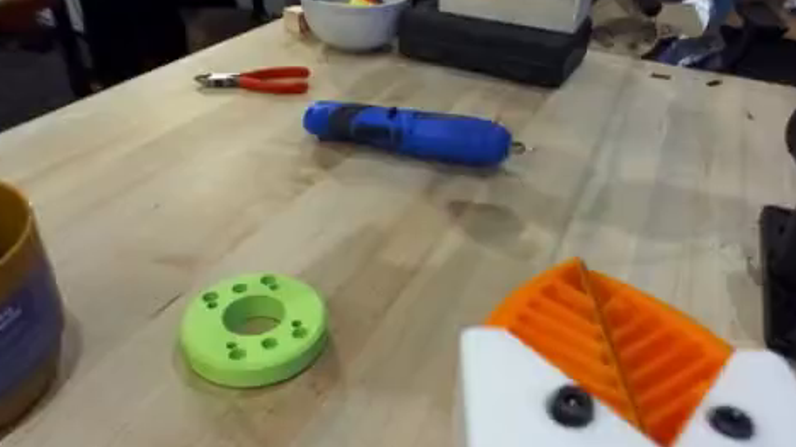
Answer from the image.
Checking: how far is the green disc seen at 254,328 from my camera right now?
0.399 m.

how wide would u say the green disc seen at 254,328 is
0.086 m.

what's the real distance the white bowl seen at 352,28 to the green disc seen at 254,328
0.539 m.

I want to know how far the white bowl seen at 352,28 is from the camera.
0.813 m.

